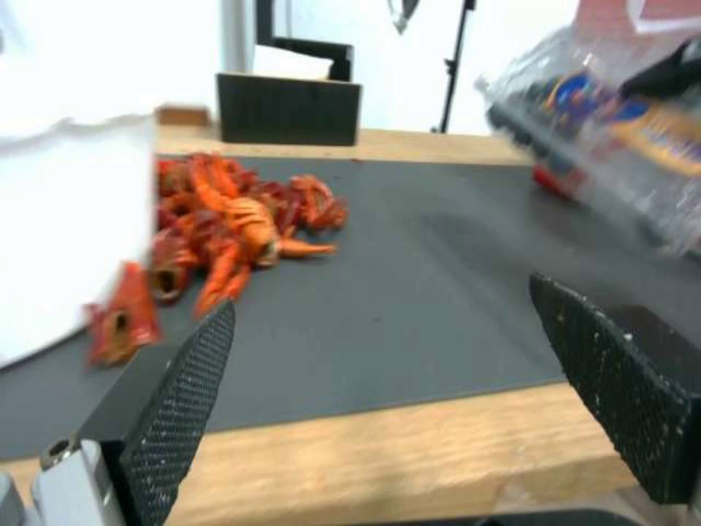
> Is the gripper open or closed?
The gripper is open.
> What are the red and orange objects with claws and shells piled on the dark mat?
They look like crayfish pieces.
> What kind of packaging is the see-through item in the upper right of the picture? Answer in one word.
Bag
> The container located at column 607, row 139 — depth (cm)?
24.0
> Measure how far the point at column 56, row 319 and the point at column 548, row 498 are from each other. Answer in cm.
25.2
